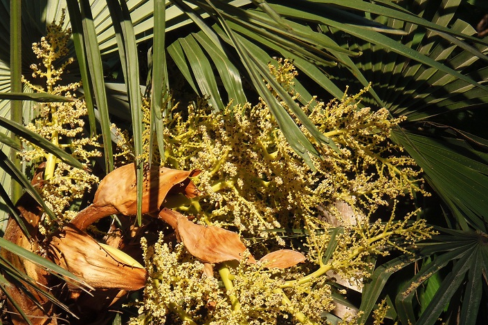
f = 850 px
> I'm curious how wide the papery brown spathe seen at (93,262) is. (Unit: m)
0.08 m
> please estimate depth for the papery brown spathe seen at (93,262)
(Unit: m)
1.36 m
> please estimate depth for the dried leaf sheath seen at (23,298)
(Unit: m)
1.40 m
